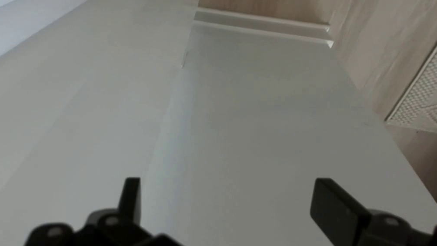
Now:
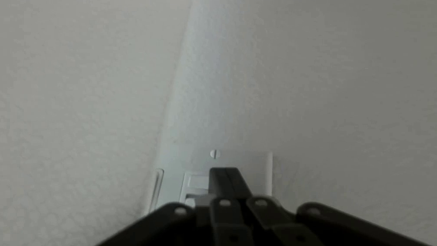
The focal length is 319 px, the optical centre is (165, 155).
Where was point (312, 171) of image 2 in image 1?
out of view
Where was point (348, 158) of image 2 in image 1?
out of view
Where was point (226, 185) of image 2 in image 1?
on the gripper
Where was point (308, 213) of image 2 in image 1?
on the gripper
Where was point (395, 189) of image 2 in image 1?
out of view
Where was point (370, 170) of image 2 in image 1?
out of view
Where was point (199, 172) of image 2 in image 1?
out of view
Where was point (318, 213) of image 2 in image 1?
on the gripper
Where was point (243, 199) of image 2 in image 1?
on the gripper
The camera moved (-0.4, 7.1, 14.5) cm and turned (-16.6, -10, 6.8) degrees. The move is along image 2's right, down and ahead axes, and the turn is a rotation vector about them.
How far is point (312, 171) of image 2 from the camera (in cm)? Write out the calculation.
Same point in image 1: out of view, so can't triangulate
Depth ≈ 19.8 cm
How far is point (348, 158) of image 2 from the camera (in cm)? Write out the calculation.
Same point in image 1: out of view, so can't triangulate
Depth ≈ 19.6 cm
